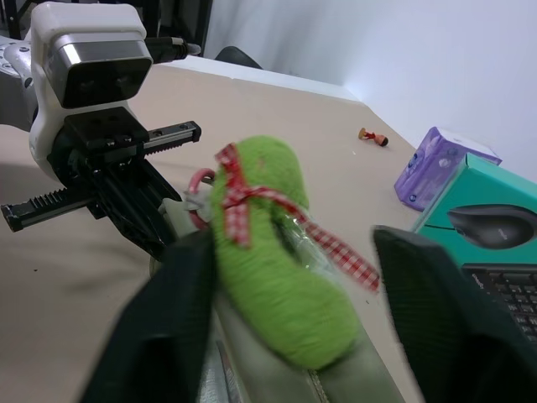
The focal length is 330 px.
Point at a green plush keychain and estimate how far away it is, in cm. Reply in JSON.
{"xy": [300, 314], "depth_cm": 9.1}
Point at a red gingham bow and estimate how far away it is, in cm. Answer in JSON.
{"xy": [239, 218], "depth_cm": 10.1}
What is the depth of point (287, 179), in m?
0.112
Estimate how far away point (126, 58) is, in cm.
15.4
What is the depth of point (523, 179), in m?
0.306
